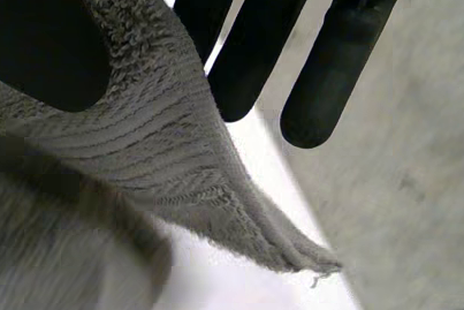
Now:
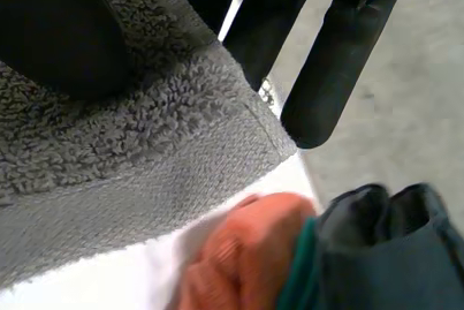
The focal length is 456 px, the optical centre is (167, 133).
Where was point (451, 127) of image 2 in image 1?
out of view
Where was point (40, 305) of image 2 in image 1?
out of view
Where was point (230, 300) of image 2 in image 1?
out of view
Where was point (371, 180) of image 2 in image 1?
[427, 285]
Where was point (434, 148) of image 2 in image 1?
out of view
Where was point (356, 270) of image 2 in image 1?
out of view
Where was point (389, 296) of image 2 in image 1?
out of view
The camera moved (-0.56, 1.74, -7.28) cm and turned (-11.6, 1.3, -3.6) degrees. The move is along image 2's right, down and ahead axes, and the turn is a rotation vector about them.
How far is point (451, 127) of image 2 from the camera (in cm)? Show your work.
In image 1: out of view, so can't triangulate
Depth ~ 52.2 cm
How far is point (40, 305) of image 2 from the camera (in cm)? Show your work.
In image 1: out of view, so can't triangulate
Depth ~ 19.4 cm
